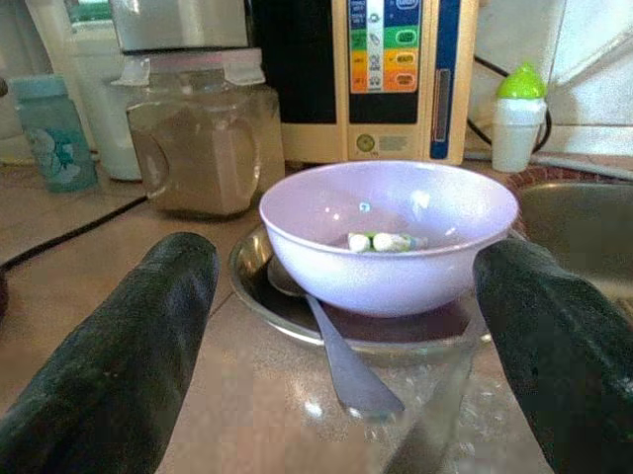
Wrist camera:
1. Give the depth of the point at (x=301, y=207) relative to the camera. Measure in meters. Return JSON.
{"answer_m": 0.269}
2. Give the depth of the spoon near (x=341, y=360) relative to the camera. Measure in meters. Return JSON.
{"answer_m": 0.155}
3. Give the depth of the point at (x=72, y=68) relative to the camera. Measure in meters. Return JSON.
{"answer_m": 0.440}
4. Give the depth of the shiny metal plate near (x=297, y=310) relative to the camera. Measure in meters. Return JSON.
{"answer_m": 0.223}
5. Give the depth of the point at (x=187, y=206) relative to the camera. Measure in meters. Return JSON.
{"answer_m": 0.361}
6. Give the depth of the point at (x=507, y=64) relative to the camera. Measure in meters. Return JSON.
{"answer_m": 0.489}
